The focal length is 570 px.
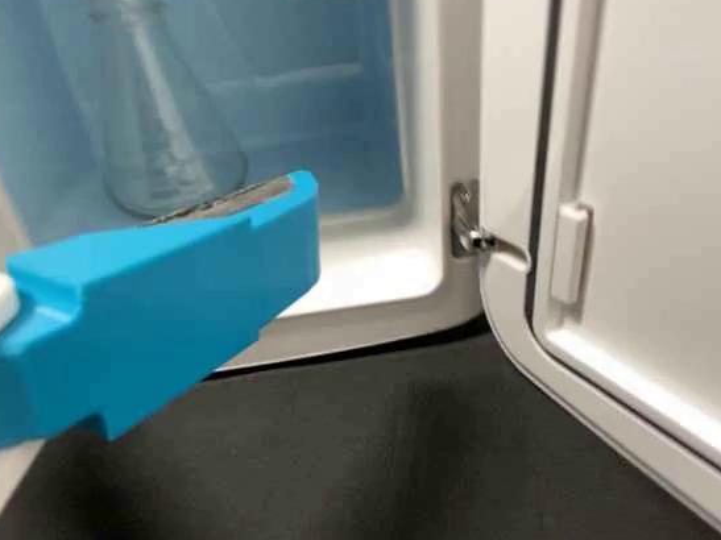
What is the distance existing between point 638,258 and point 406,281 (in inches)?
4.16

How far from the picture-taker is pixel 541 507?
0.626ft

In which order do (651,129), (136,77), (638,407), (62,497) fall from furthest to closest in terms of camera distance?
(136,77)
(62,497)
(638,407)
(651,129)

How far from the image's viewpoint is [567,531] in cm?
18.3

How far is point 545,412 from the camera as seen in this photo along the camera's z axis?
223mm

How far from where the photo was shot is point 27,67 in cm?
32.4

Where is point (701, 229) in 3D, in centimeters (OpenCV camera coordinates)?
(8.7, -1.0, 15.3)

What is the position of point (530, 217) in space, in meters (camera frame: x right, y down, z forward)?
(0.058, -0.018, 0.199)

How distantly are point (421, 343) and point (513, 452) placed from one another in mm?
68

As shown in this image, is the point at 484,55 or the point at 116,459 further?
the point at 116,459

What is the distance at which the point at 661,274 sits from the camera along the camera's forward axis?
16.8 centimetres

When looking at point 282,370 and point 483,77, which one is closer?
point 483,77

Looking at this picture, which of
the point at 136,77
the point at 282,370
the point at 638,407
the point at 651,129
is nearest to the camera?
the point at 651,129

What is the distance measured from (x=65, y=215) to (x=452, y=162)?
0.756 ft

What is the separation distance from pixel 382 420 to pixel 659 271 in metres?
0.113

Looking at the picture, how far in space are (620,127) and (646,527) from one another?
122 mm

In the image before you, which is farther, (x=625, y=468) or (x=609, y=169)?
(x=625, y=468)

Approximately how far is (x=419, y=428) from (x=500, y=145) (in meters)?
0.109

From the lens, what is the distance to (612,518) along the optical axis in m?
0.185

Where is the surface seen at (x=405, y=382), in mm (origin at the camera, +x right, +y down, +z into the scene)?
(19, 48, 244)

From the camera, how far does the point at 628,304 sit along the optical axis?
0.182 m

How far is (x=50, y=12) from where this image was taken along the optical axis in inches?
13.76

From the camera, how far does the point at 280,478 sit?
210 mm
